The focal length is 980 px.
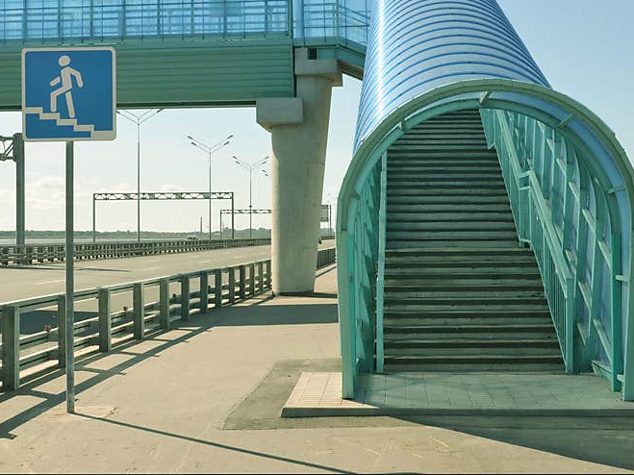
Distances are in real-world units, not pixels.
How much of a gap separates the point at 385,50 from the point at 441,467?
374 inches

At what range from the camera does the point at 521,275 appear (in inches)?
546

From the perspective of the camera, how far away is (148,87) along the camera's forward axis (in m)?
25.9

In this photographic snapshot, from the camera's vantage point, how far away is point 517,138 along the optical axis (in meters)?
16.6

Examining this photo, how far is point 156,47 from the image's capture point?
85.0 feet

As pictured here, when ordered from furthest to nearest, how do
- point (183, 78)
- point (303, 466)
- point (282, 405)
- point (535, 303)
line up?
1. point (183, 78)
2. point (535, 303)
3. point (282, 405)
4. point (303, 466)

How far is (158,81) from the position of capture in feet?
84.9

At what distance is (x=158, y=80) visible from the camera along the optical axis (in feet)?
85.0

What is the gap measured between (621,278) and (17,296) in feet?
60.6

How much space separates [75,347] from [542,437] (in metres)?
8.02

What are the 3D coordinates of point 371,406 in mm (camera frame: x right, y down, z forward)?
(521, 1605, 9308)

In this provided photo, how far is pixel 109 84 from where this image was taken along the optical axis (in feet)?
30.9

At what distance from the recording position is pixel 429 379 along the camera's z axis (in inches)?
430

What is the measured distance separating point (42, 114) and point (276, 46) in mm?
17302

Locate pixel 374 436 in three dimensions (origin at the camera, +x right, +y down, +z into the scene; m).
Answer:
(0.48, 1.67, 8.21)

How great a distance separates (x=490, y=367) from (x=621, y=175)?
9.74 ft

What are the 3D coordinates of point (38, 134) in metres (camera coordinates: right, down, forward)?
(-2.68, -0.99, 9.28)

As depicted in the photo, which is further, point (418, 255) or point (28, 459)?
point (418, 255)

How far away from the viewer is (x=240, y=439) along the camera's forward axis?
26.6 feet

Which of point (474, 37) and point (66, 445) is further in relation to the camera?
point (474, 37)

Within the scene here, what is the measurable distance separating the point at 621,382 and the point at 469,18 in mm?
7658

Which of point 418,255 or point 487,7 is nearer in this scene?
point 418,255

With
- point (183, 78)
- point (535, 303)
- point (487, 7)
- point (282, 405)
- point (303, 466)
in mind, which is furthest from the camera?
point (183, 78)
